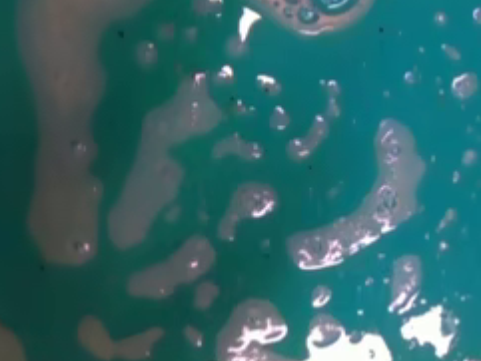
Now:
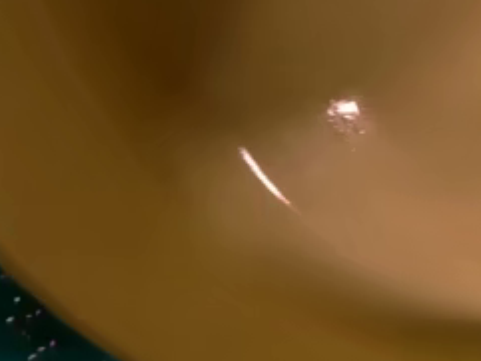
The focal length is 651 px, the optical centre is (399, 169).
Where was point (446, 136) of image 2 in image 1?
out of view
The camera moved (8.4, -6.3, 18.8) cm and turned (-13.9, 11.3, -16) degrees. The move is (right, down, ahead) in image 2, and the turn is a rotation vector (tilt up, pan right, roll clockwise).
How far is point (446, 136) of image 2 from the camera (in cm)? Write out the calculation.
Match in image 1: out of view, so can't triangulate
Depth by eye ≈ 8.7 cm
